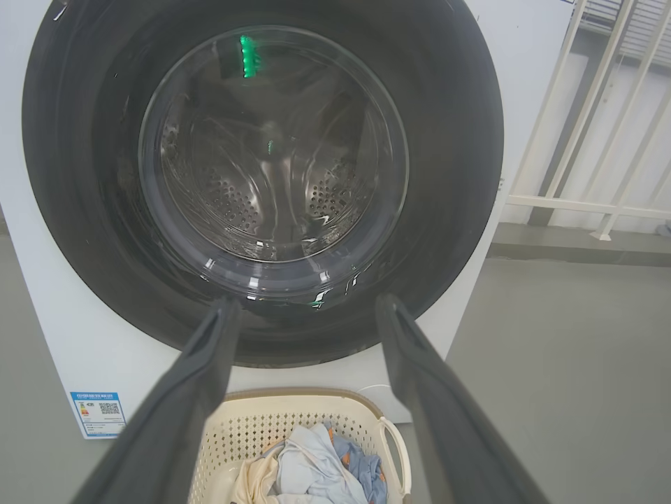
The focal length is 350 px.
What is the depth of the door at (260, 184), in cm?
34.2
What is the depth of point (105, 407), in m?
0.505
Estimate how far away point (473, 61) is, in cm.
30.5
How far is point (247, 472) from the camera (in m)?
0.495
